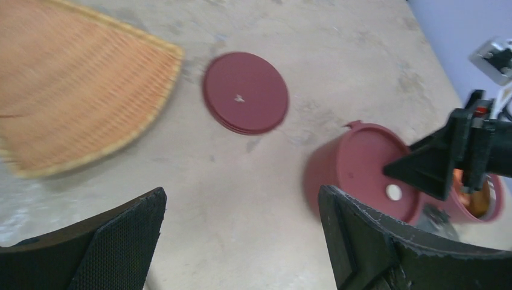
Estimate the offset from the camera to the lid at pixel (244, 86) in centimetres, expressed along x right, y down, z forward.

-2.4, -9.4, 41.0

